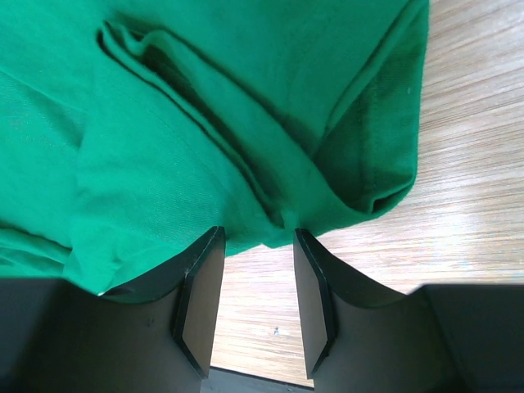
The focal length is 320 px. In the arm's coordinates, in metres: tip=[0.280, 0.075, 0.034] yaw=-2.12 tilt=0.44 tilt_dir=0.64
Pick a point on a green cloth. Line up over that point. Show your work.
Green cloth: pixel (160, 120)
Spot straight below the gripper: (263, 225)
Error right in the image: about -0.050 m
Error up in the image: about 0.044 m
Image right, in the arm's axes = (cos(yaw), sin(yaw)) = (cos(-2.12), sin(-2.12)) = (-0.522, -0.853)
Image up, in the arm's axes = (-sin(yaw), cos(yaw)) = (0.853, -0.522)
Move = error right * image right + error up * image up = -0.050 * (-0.522, -0.853) + 0.044 * (0.853, -0.522) = (0.064, 0.020) m
Goal = tip + move = (0.280, 0.075) + (0.064, 0.020) = (0.344, 0.095) m
Distance to move = sqrt(0.064^2 + 0.020^2) = 0.067 m
Lined up to begin with (within 0.02 m)? 0.067 >= 0.02, so no
